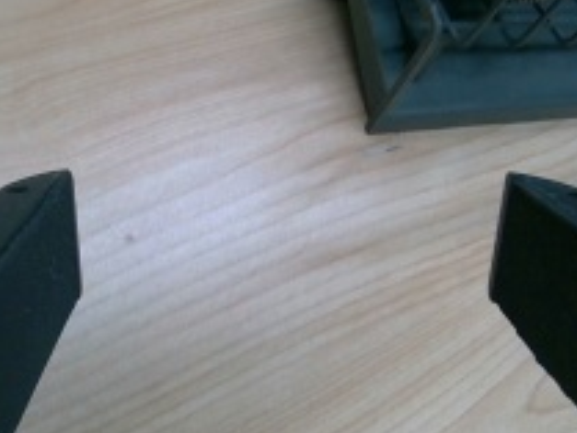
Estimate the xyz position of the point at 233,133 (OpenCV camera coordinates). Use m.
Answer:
(-0.022, -0.032, 0.231)

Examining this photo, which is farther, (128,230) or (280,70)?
(280,70)

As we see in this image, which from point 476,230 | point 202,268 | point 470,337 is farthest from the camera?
point 476,230

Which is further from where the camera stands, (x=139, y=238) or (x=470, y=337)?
(x=470, y=337)

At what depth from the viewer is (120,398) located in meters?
0.174

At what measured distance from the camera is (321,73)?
26.2 centimetres

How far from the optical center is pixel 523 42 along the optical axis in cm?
27.6

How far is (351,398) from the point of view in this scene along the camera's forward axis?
200mm

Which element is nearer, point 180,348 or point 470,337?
point 180,348

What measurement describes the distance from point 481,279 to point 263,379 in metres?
0.098

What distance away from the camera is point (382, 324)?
0.216m

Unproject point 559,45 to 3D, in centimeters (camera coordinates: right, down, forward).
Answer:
(12.7, -8.1, 29.0)

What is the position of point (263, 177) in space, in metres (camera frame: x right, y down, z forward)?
(-0.010, -0.015, 0.226)

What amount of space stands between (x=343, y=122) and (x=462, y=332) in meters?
0.094

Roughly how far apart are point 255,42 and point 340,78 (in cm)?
4.1

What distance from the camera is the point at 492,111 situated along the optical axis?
0.882ft

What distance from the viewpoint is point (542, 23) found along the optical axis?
0.269 m

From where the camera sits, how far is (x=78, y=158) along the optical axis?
0.665 ft

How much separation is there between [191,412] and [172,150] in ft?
0.301

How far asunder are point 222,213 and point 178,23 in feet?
0.297

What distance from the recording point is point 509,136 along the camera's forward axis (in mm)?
284

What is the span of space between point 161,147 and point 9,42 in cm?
7.1

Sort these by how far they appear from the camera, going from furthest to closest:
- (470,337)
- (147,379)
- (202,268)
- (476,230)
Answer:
(476,230)
(470,337)
(202,268)
(147,379)
